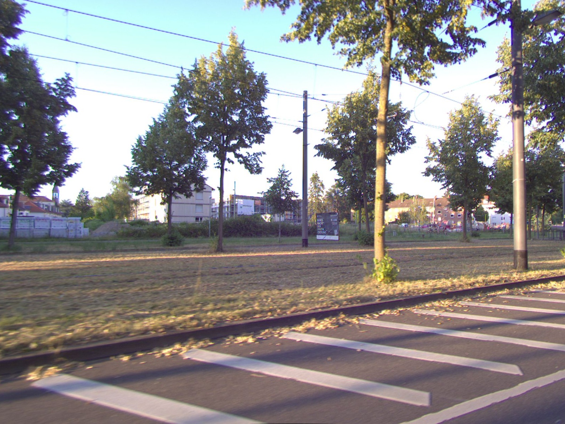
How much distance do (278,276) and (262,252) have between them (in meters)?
6.83

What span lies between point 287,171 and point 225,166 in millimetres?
16063

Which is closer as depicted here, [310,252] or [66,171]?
[310,252]

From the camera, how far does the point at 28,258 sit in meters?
12.9

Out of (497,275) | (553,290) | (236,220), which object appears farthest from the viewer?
(236,220)

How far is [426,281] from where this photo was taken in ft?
22.9

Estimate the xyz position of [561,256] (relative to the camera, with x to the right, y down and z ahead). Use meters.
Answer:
(10.27, 1.56, 12.40)

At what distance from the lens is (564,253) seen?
1267 centimetres

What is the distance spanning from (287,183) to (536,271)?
25.0m

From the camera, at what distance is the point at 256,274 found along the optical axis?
8.84m

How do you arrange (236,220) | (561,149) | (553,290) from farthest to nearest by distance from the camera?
(236,220) → (561,149) → (553,290)

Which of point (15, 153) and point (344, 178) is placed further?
point (344, 178)

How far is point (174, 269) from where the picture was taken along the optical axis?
9446 millimetres

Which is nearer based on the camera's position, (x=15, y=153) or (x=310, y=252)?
(x=310, y=252)

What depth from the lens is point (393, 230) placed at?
4668 centimetres

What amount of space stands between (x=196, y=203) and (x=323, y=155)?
61.6 meters

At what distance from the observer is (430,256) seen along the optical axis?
12.7m

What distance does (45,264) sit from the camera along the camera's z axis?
1063 centimetres

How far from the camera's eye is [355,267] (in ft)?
32.1

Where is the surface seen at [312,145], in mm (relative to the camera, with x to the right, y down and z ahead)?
(1859, -3924, 21459)

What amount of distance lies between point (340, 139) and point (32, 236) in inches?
1132

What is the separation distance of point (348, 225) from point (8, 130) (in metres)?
45.9

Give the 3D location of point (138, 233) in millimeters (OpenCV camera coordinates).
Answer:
(-14940, 2179, 36651)
